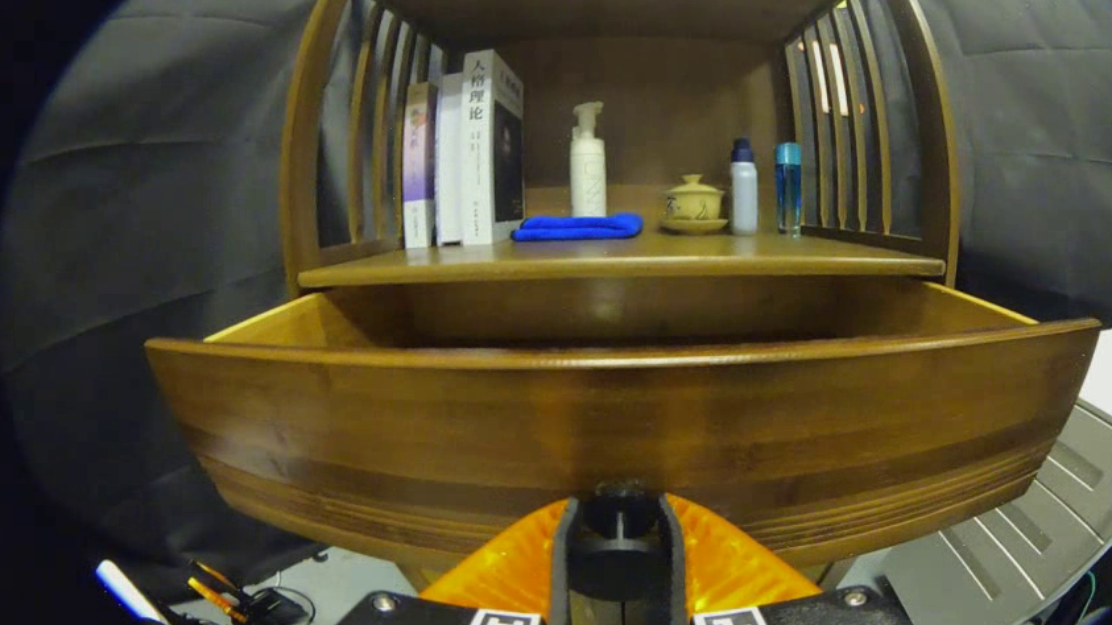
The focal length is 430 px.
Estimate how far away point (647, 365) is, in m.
0.133
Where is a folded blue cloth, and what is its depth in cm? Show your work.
Location: (578, 226)
Edges: (517, 228), (641, 225)
Apparent size = sqrt((641 - 517)^2 + (228 - 225)^2) = 124 px
True size: about 14.1 cm
Distance from the camera = focal length * true size / apparent size = 430 * 14.1 / 124 = 48.9 cm
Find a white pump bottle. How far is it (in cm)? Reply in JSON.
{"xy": [587, 162], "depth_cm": 48.8}
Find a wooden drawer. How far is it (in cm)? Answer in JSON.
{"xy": [617, 417], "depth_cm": 13.9}
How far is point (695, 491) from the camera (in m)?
0.150
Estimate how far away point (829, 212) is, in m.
0.495
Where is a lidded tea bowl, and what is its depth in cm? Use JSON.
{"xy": [694, 205], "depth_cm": 49.0}
